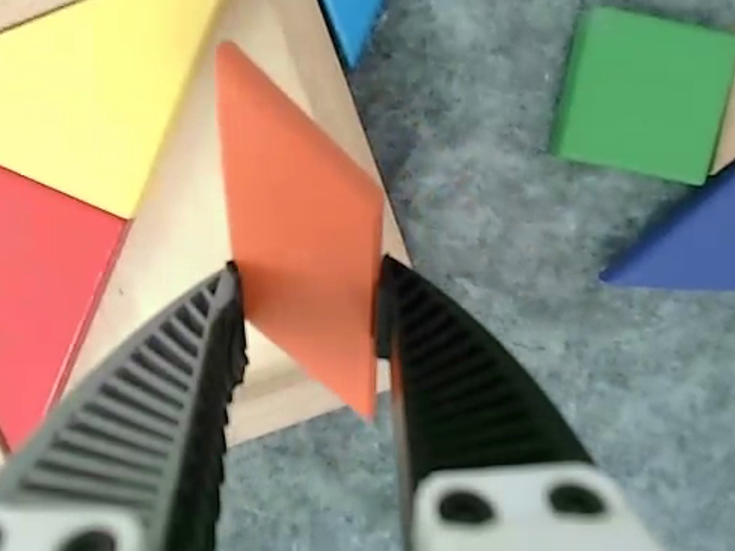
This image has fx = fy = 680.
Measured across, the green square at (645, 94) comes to 35 millimeters.
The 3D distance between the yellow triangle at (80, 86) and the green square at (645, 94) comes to 128 millimeters.
